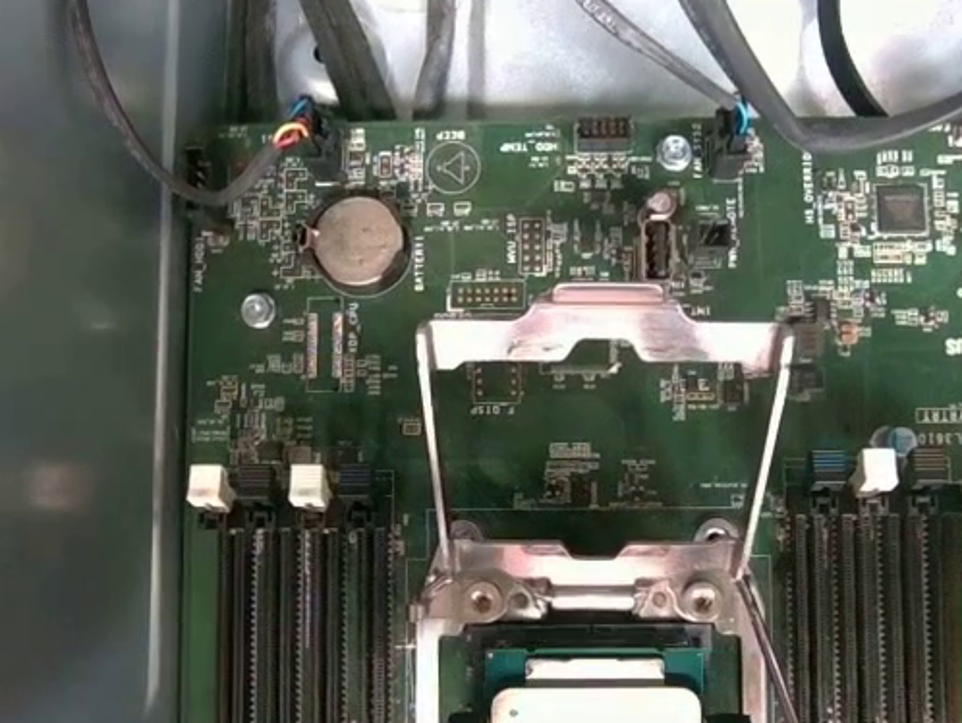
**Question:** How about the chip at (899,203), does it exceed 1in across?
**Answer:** no

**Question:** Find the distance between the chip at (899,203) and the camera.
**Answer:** around 7in

